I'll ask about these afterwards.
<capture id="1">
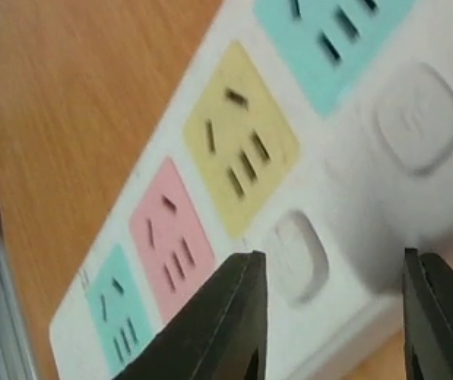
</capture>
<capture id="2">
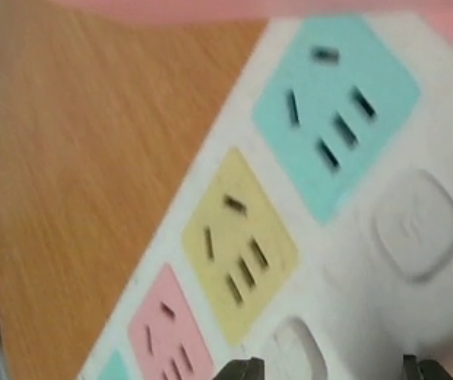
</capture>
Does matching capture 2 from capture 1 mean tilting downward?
no
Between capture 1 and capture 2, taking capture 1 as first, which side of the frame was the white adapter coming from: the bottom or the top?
the top
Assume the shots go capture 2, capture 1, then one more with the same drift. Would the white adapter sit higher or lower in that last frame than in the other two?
higher
